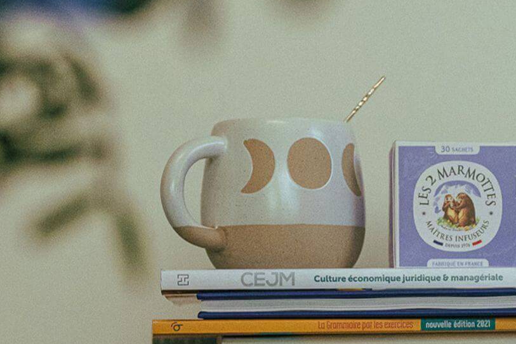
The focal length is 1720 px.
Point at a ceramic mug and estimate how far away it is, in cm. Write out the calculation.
Pixel: (271, 195)
Endpoints: (162, 187), (364, 199)
Size in pixels = √((364 − 162)² + (199 − 187)²) = 202 px
Actual size ≈ 12.2 cm
Depth = focal length × actual size ÷ size in pixels = 1720 × 12.2 ÷ 202 = 103.9 cm
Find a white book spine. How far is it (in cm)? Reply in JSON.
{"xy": [400, 277], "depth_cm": 100.0}
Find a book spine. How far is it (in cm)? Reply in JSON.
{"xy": [409, 325], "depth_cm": 101.0}
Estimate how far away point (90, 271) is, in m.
1.203
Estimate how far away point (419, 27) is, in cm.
124.0
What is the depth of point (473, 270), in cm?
100.5
